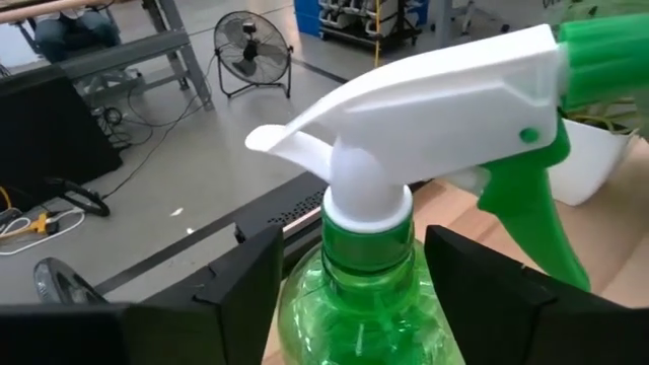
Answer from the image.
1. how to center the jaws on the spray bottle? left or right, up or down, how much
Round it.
Right: 2 cm, up: 4 cm.
